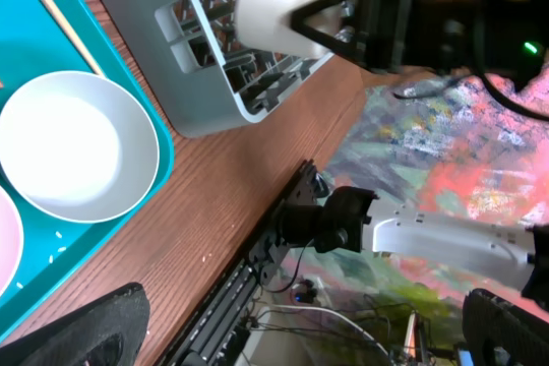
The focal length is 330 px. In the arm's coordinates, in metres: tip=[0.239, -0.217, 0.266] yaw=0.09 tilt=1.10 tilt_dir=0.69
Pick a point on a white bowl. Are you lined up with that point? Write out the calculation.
White bowl: at (76, 143)
Spot straight below the gripper: (2, 244)
Offset right in the image ~ 0.057 m
Offset up in the image ~ 0.081 m
Image right, in the arm's axes = (cos(yaw), sin(yaw)) = (cos(0.09), sin(0.09)) = (0.996, 0.090)
Image up, in the arm's axes = (-sin(yaw), cos(yaw)) = (-0.090, 0.996)
Move = offset right * image right + offset up * image up = 0.057 * (0.996, 0.090) + 0.081 * (-0.090, 0.996) = (0.049, 0.086) m
Target = tip + move = (0.239, -0.217) + (0.049, 0.086) = (0.288, -0.131) m
Distance to move = sqrt(0.049**2 + 0.086**2) = 0.099 m
Lined up (within 0.02 m)? 0.099 >= 0.02, so no
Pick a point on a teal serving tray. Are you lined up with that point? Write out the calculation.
Teal serving tray: at (26, 47)
Spot straight below the gripper: (2, 244)
Offset right in the image ~ 0.017 m
Offset up in the image ~ 0.154 m
Image right, in the arm's axes = (cos(yaw), sin(yaw)) = (cos(0.09), sin(0.09)) = (0.996, 0.090)
Image up, in the arm's axes = (-sin(yaw), cos(yaw)) = (-0.090, 0.996)
Move = offset right * image right + offset up * image up = 0.017 * (0.996, 0.090) + 0.154 * (-0.090, 0.996) = (0.003, 0.155) m
Target = tip + move = (0.239, -0.217) + (0.003, 0.155) = (0.242, -0.062) m
Distance to move = sqrt(0.003**2 + 0.155**2) = 0.155 m
Lined up (within 0.02 m)? 0.155 >= 0.02, so no
